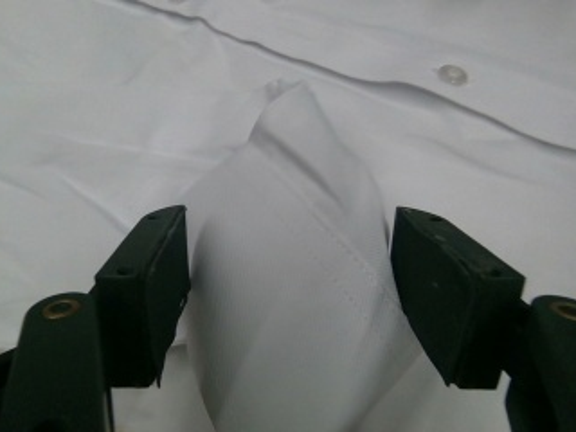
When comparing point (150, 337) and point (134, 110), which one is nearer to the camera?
point (150, 337)

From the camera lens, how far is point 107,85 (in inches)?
6.62

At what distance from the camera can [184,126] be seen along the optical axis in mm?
158

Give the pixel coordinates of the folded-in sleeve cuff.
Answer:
(299,270)

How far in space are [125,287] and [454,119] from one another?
0.14 metres

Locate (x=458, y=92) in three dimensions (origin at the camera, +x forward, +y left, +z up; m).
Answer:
(0.165, -0.069, 0.051)

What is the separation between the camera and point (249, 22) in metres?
0.19

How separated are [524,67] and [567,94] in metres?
0.02

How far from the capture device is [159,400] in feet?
0.32

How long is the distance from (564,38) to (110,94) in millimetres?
202

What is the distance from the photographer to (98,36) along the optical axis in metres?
0.18

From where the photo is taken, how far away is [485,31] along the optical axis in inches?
7.19

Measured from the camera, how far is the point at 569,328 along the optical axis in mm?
66

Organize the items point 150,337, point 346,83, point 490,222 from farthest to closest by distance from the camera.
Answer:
point 346,83 → point 490,222 → point 150,337

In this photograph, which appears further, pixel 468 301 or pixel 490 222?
pixel 490 222

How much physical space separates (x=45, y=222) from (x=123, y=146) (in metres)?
0.04

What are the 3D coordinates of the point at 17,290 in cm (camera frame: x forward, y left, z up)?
(13.1, 9.6, -2.7)

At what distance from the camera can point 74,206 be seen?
144mm
